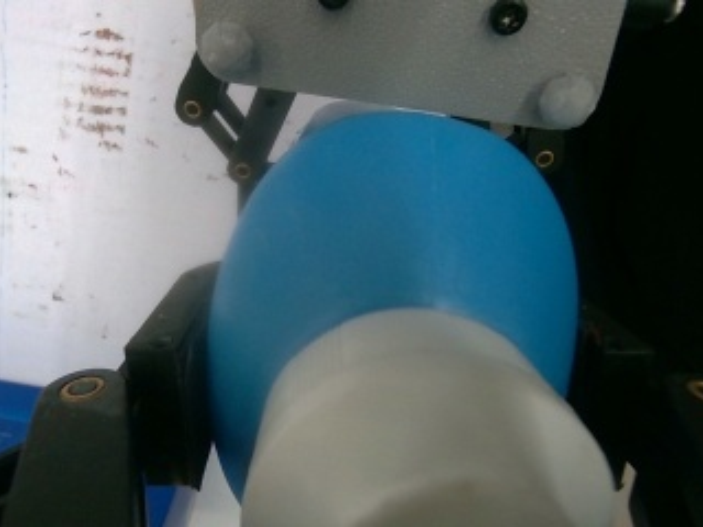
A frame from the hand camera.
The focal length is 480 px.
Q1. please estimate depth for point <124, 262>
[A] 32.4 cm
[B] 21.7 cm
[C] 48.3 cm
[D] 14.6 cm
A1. A

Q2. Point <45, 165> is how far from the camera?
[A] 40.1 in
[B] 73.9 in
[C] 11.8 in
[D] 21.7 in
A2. C

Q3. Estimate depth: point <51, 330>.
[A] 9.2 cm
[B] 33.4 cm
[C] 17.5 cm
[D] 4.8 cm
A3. B

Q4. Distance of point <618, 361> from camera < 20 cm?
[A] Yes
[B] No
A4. A

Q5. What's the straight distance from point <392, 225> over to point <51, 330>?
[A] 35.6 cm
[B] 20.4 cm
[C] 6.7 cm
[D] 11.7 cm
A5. A

